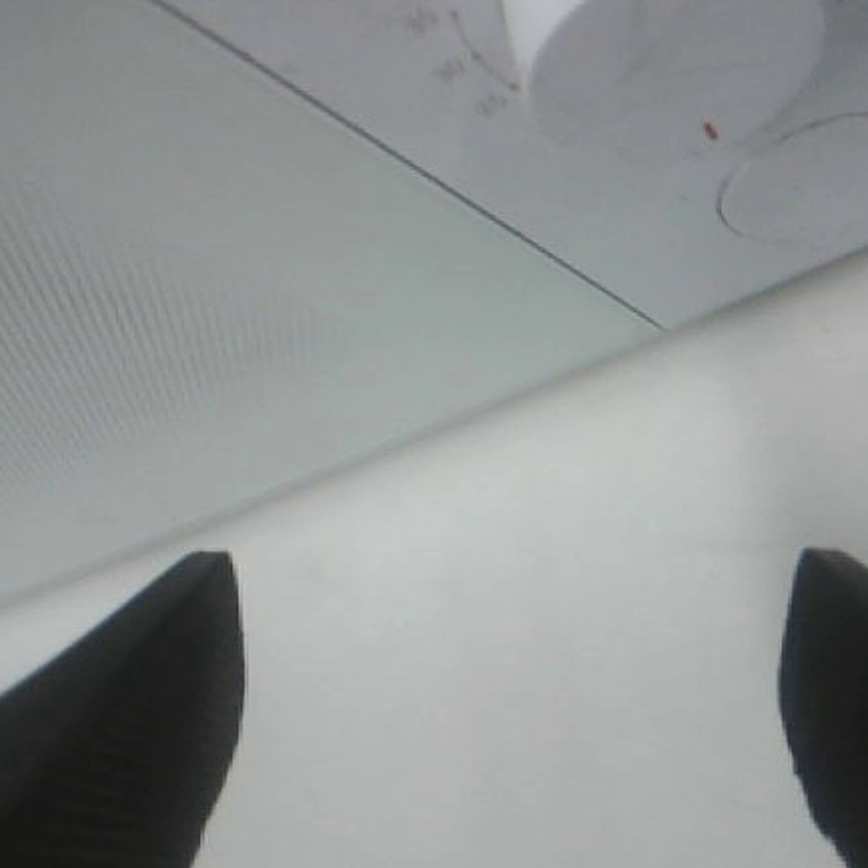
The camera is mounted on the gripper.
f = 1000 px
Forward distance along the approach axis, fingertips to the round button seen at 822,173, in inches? 2.7
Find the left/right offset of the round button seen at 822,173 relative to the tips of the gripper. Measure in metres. right by 0.055
